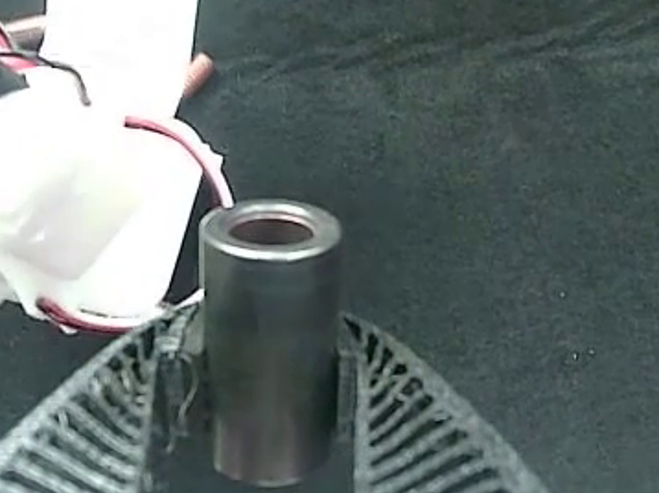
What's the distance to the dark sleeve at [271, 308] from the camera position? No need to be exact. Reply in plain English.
Maybe 109 mm.
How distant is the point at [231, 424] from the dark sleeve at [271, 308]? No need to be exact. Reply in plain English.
About 20 mm.
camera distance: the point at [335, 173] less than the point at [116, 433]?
No.
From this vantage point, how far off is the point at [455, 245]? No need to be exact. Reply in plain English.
I'd say 286 mm.
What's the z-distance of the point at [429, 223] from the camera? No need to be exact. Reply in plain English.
It's 288 mm away.
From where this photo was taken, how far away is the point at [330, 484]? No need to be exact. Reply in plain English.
Maybe 282 mm.
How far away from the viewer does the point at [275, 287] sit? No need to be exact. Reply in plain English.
Estimated at 107 mm.
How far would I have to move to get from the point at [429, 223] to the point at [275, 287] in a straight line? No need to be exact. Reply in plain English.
Approximately 185 mm.
